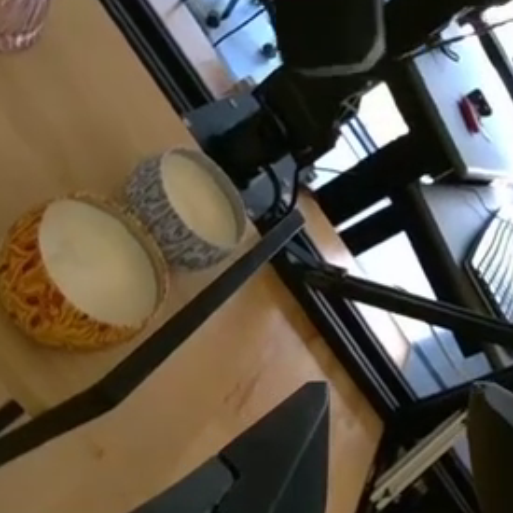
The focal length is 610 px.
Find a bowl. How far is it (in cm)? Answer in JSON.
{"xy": [81, 267], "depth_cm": 22.6}
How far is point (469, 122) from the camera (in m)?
1.077
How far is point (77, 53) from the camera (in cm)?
32.0
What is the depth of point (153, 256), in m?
0.259
